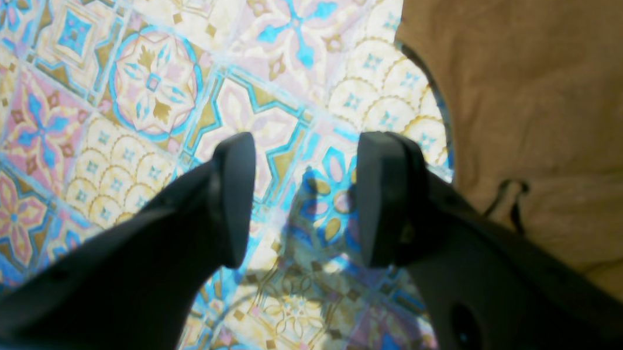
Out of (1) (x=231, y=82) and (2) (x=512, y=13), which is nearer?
(2) (x=512, y=13)

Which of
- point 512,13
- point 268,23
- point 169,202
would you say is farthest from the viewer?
point 268,23

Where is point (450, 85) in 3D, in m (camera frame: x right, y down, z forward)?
(0.089, -0.057, 0.201)

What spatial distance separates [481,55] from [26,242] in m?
0.418

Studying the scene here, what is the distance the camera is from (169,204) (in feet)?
0.262

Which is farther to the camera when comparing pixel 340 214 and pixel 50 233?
pixel 50 233

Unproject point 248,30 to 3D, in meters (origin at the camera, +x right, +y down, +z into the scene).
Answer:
(-0.046, -0.107, 0.233)

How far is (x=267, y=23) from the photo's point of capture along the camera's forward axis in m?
0.230

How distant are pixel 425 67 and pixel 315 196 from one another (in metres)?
0.114

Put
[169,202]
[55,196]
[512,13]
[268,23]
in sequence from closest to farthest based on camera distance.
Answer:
[169,202] < [512,13] < [268,23] < [55,196]

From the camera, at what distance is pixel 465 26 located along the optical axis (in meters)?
0.196

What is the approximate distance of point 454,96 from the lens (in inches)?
7.92

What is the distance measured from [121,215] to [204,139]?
0.340ft

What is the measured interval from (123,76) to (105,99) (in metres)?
0.027

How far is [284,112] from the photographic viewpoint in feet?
0.761

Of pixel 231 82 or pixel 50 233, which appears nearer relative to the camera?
pixel 231 82

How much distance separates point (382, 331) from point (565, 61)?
20.9cm

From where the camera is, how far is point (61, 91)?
0.280 meters

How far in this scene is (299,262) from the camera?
9.30 inches

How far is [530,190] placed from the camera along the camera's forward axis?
192 mm

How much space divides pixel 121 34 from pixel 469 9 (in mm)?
263

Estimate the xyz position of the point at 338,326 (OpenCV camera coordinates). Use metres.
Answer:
(0.020, 0.111, 0.233)

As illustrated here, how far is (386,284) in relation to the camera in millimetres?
223
